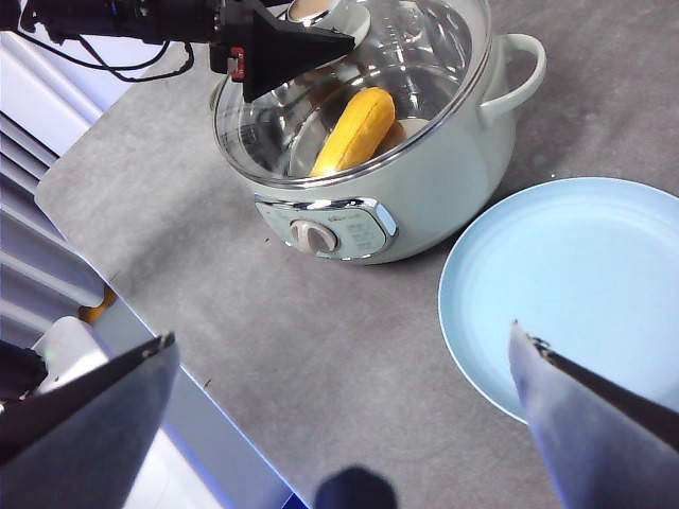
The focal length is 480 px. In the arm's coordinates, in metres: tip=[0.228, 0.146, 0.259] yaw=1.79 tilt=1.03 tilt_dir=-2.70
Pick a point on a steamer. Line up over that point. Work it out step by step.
Steamer: at (446, 180)
Spot straight below the gripper: (467, 494)
Error right in the picture ≈ 0.024 m, ignoring height (the point only appears left of the landing spot because of the viewpoint)
Error up in the picture ≈ 0.192 m
Picture right, in the arm's axes = (cos(yaw), sin(yaw)) = (cos(1.79), sin(1.79)) = (-0.217, 0.976)
Picture up, in the arm's axes = (-sin(yaw), cos(yaw)) = (-0.976, -0.217)
Move = error right · picture right + error up · picture up = 0.024 · (-0.217, 0.976) + 0.192 · (-0.976, -0.217) = (-0.193, -0.018) m
New position = tip + move = (0.228, 0.146) + (-0.193, -0.018) = (0.035, 0.128) m
Distance to move = √((-0.193)² + (-0.018)²) = 0.194 m
Lined up already (within 0.02 m)? 0.194 ≥ 0.02, so no
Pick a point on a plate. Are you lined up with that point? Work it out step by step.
Plate: at (577, 287)
Spot straight below the gripper: (467, 494)
Error right in the picture ≈ 0.101 m
Error up in the picture ≈ 0.132 m
Picture right, in the arm's axes = (cos(yaw), sin(yaw)) = (cos(1.79), sin(1.79)) = (-0.217, 0.976)
Picture up, in the arm's axes = (-sin(yaw), cos(yaw)) = (-0.976, -0.217)
Move = error right · picture right + error up · picture up = 0.101 · (-0.217, 0.976) + 0.132 · (-0.976, -0.217) = (-0.151, 0.070) m
New position = tip + move = (0.228, 0.146) + (-0.151, 0.070) = (0.077, 0.216) m
Distance to move = √((-0.151)² + 0.070²) = 0.166 m
Lined up (within 0.02 m)? 0.166 ≥ 0.02, so no
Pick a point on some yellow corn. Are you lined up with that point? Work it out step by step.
Yellow corn: at (352, 129)
Spot straight below the gripper: (467, 494)
Error right in the picture ≈ -0.049 m
Error up in the picture ≈ 0.276 m
Picture right, in the arm's axes = (cos(yaw), sin(yaw)) = (cos(1.79), sin(1.79)) = (-0.217, 0.976)
Picture up, in the arm's axes = (-sin(yaw), cos(yaw)) = (-0.976, -0.217)
Move = error right · picture right + error up · picture up = -0.049 · (-0.217, 0.976) + 0.276 · (-0.976, -0.217) = (-0.259, -0.108) m
New position = tip + move = (0.228, 0.146) + (-0.259, -0.108) = (-0.031, 0.038) m
Distance to move = √((-0.259)² + (-0.108)²) = 0.281 m
Lined up (within 0.02 m)? 0.281 ≥ 0.02, so no
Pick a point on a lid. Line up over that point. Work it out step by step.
Lid: at (423, 54)
Spot straight below the gripper: (467, 494)
Error right in the picture ≈ 0.021 m, ignoring height (the point only appears left of the landing spot because of the viewpoint)
Error up in the picture ≈ 0.344 m
Picture right, in the arm's axes = (cos(yaw), sin(yaw)) = (cos(1.79), sin(1.79)) = (-0.217, 0.976)
Picture up, in the arm's axes = (-sin(yaw), cos(yaw)) = (-0.976, -0.217)
Move = error right · picture right + error up · picture up = 0.021 · (-0.217, 0.976) + 0.344 · (-0.976, -0.217) = (-0.340, -0.054) m
New position = tip + move = (0.228, 0.146) + (-0.340, -0.054) = (-0.112, 0.092) m
Distance to move = √((-0.340)² + (-0.054)²) = 0.344 m
Lined up already (within 0.02 m)? 0.344 ≥ 0.02, so no
